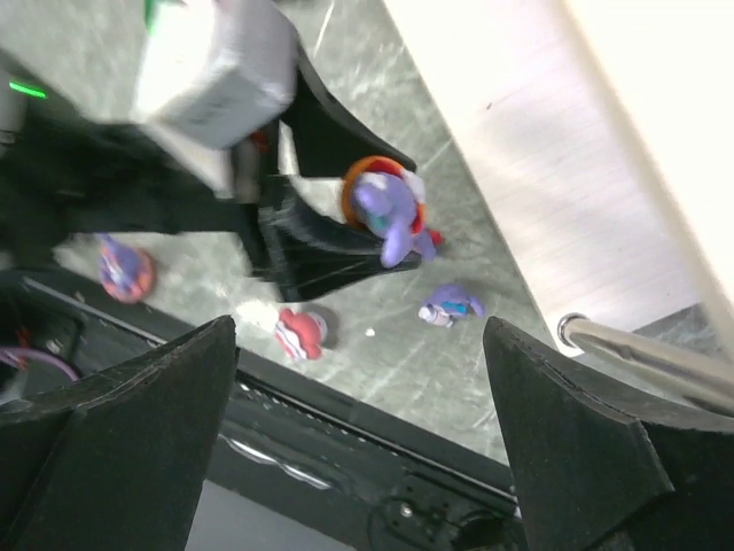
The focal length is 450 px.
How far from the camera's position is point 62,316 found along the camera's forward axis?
53.2 cm

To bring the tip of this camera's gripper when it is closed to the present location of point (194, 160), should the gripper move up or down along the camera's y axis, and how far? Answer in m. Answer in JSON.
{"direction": "up", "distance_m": 0.061}

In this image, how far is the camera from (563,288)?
39.6 centimetres

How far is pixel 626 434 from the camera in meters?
0.064

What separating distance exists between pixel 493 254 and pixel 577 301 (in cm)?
10.2

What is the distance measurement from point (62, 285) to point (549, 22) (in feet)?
1.983

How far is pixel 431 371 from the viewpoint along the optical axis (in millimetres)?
476

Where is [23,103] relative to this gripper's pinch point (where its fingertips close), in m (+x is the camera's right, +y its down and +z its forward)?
(-0.114, -0.076, 0.002)

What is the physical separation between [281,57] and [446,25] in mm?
317

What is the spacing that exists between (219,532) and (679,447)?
0.569 meters

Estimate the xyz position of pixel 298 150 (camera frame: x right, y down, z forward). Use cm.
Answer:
(-4.6, -7.3, 27.1)

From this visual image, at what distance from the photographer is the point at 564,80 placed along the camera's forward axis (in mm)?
397

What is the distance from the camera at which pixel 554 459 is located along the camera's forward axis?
0.297 feet

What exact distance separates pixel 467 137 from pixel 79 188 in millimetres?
313

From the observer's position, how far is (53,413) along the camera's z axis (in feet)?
0.231

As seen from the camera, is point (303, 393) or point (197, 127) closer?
point (197, 127)

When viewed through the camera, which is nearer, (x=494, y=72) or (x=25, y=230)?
(x=25, y=230)

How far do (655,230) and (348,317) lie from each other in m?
0.302

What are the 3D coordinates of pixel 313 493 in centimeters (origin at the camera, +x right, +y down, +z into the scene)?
(-6.8, 24.0, 48.9)

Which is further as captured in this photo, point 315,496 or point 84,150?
point 315,496

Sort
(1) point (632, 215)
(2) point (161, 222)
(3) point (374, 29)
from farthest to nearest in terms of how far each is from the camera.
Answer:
(3) point (374, 29)
(1) point (632, 215)
(2) point (161, 222)

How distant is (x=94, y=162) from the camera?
0.197 meters

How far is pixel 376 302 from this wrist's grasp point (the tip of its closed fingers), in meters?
0.336

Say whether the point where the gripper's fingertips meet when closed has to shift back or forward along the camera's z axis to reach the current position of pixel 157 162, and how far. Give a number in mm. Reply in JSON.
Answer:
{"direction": "forward", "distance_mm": 60}

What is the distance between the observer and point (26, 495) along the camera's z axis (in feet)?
0.203

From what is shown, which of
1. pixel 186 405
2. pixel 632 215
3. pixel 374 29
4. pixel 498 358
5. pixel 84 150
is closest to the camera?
pixel 186 405

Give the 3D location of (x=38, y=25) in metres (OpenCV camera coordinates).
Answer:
(-0.410, -0.300, 0.544)
